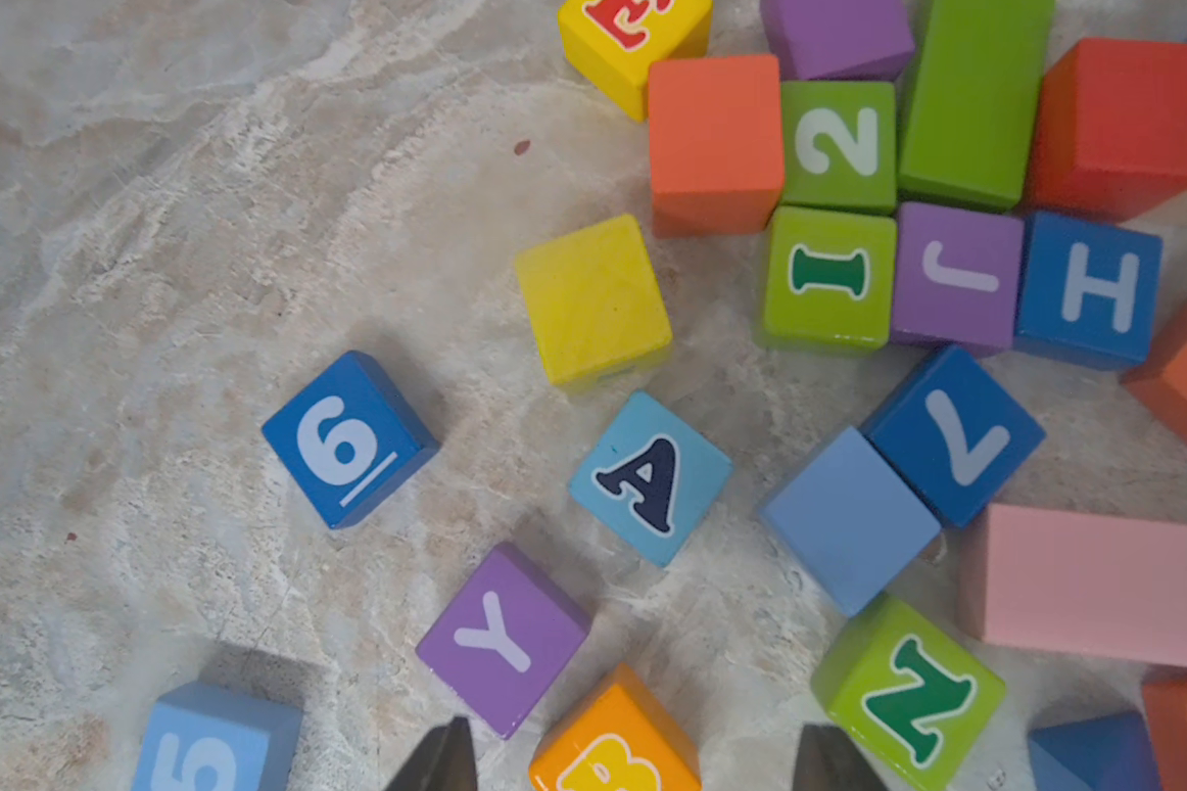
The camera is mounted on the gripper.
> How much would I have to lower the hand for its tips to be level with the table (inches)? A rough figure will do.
3 inches
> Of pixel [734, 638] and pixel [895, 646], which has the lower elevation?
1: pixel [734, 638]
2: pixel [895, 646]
1
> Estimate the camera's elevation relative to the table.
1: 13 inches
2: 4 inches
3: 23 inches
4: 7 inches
4
